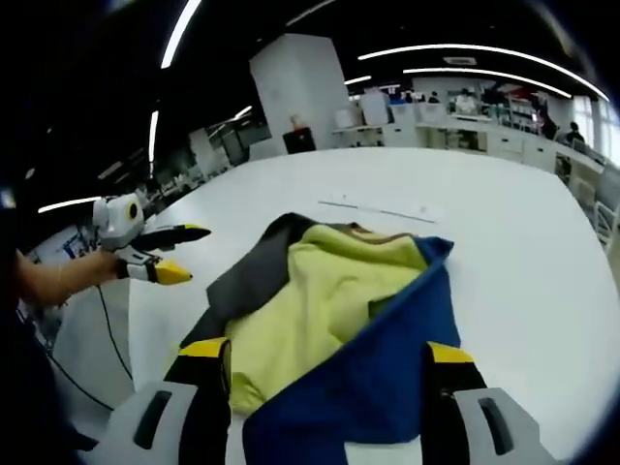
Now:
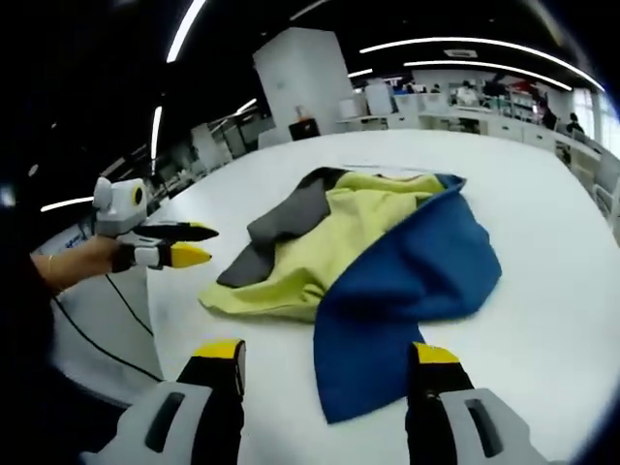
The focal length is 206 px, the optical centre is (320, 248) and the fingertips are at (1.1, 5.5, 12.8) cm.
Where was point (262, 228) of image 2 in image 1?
[220, 291]
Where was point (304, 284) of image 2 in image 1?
[244, 384]
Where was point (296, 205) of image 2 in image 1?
[258, 262]
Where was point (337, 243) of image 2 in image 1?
[285, 335]
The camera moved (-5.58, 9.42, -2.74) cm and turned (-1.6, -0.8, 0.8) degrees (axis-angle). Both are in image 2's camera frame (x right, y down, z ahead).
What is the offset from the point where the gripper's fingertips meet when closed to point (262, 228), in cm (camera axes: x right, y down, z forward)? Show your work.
Same point in image 1: (220, 291)
Lens distortion: too large to triangulate
Estimated depth ≈ 30.4 cm
Right of the camera ≈ -8.9 cm
Down from the camera ≈ -3.0 cm
From the fingertips = (right, down, depth) - fingertips = (-8.9, -3.0, 30.4) - (1.1, 5.5, 12.8) = (-10.0, -8.5, 17.6) cm
Is that point where the fingertips would close? no
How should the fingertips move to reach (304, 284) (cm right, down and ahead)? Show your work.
Same point in image 1: (244, 384)
Lens distortion: too large to triangulate
Estimated depth ≈ 19.6 cm
Right of the camera = (x - centre x) · depth / focal length = (304 - 320) · 19.6 / 206 = -1.5 cm
Down from the camera = (y - centre y) · depth / focal length = (284 - 248) · 19.6 / 206 = 3.4 cm
From the fingertips = (right, down, depth) - fingertips = (-1.5, 3.4, 19.6) - (1.1, 5.5, 12.8) = (-2.6, -2.1, 6.8) cm
Is that point where the fingertips would close? no
